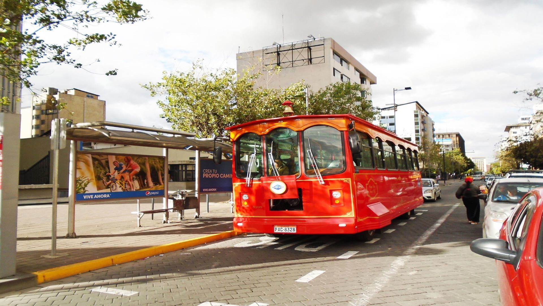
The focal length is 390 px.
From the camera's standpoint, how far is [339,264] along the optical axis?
7.05 metres

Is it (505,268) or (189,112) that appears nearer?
(505,268)

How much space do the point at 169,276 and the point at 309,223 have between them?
308cm

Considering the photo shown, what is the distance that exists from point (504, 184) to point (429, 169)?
167 feet

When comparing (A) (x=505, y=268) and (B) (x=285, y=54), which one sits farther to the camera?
(B) (x=285, y=54)

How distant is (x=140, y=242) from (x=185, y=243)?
1.10m

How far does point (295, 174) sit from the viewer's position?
8.39 m

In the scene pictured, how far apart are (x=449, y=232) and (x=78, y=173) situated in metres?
10.2

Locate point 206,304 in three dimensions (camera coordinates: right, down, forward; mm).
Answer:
(-814, 1899, 4844)

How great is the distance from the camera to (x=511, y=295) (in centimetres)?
274

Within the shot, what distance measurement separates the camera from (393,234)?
417 inches

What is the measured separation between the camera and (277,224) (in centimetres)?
841

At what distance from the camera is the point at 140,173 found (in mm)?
12016

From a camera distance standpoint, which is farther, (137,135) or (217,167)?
(217,167)

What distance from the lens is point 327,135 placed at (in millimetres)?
8383

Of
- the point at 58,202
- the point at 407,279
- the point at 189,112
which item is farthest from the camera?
the point at 58,202

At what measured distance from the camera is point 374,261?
7.18 metres

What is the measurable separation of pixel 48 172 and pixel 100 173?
20.0 metres

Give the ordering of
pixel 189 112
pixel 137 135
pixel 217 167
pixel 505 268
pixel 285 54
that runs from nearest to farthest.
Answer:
pixel 505 268, pixel 137 135, pixel 217 167, pixel 189 112, pixel 285 54

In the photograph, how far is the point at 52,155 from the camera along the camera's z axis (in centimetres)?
2842

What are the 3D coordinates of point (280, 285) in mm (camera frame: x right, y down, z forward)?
(140, 1948, 5703)

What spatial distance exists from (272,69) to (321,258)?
53.9ft

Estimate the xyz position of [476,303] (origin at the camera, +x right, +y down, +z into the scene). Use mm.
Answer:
(2545, 1859, 4785)
